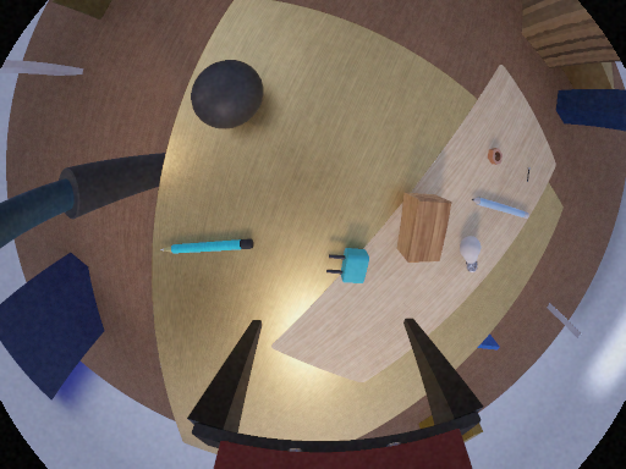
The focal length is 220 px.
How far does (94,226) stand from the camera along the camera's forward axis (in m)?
1.023

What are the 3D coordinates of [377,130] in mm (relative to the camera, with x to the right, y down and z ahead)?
(66, -108, 203)

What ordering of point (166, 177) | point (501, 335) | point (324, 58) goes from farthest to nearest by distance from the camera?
1. point (501, 335)
2. point (166, 177)
3. point (324, 58)

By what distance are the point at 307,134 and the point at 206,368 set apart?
0.445 m

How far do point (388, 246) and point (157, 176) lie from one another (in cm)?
51.1

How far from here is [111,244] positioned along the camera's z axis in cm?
107.3

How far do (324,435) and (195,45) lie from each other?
1697 millimetres

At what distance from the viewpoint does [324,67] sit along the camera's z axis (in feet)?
0.589

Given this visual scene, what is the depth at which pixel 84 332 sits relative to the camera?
1106mm

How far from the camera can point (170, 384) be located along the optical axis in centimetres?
39.4

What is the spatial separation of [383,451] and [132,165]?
53.4cm

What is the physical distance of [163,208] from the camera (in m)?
0.232

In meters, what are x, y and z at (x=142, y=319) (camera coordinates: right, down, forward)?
(-1.376, 0.686, 1.310)

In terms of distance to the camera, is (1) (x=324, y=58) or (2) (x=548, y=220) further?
(2) (x=548, y=220)

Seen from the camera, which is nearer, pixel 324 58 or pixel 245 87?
pixel 245 87

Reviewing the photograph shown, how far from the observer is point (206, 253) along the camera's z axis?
254mm

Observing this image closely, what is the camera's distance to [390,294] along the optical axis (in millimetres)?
276
